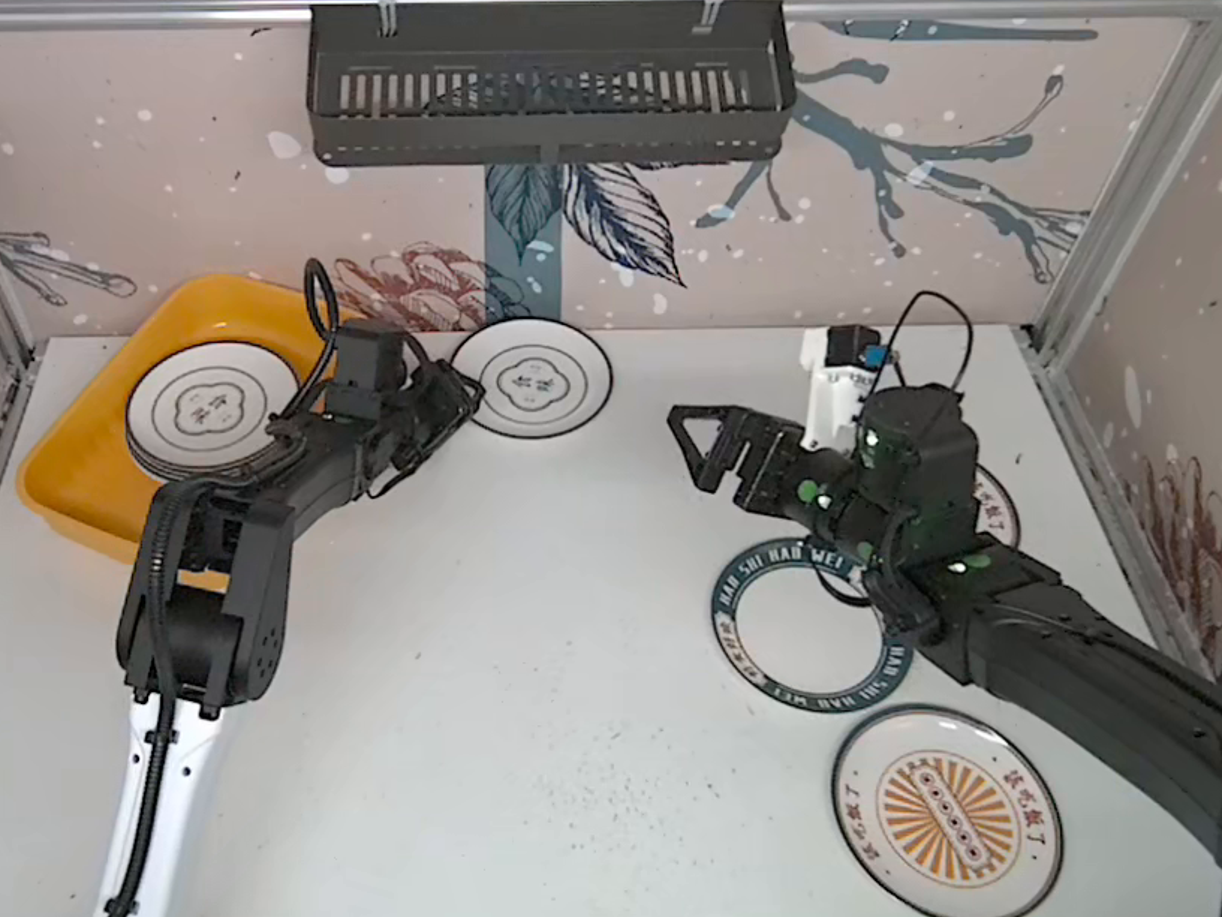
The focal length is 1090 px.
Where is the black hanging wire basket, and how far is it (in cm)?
(456, 86), 107.1 cm
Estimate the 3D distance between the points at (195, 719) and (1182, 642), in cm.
92.3
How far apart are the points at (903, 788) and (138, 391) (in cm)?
81.7
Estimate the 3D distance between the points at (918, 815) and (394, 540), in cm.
49.7
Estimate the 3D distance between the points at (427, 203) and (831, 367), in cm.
52.2
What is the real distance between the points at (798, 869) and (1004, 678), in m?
0.329
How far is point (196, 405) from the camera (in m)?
1.128
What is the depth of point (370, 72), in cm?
95.9
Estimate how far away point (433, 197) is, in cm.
113.5
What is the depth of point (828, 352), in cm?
76.8
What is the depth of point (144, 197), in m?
1.123
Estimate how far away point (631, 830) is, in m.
0.879
